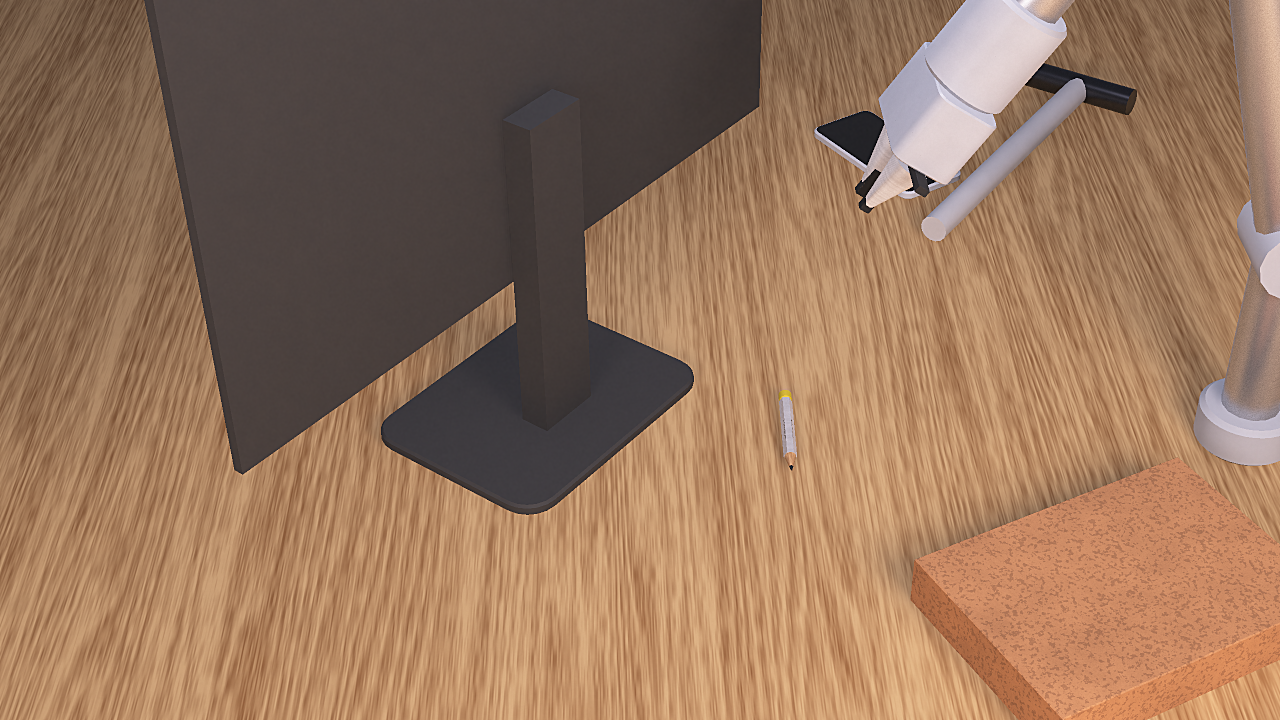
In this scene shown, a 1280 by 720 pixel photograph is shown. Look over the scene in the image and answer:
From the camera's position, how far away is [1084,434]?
1.46 m

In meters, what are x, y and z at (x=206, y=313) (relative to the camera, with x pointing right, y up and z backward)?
(-0.267, 0.029, -1.144)

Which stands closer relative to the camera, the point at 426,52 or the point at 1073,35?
the point at 426,52

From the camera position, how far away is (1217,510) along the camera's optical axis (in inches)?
52.19

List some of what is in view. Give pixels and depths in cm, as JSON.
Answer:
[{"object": "pencil", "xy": [787, 427], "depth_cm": 145.5}]

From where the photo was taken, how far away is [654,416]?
147.3 cm

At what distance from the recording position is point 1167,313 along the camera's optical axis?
5.200ft

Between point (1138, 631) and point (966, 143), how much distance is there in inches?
13.52

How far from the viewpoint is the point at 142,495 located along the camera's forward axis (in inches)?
55.76

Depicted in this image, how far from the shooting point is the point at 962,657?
49.96 inches

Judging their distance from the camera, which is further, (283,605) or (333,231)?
(283,605)

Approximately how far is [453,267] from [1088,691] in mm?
521

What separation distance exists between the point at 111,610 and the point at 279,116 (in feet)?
1.34

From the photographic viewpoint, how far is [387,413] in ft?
4.89

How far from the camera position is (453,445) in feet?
4.73

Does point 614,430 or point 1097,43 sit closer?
point 614,430

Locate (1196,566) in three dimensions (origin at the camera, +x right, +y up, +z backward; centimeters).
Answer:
(38.3, -14.2, -128.0)

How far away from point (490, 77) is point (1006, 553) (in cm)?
48.6
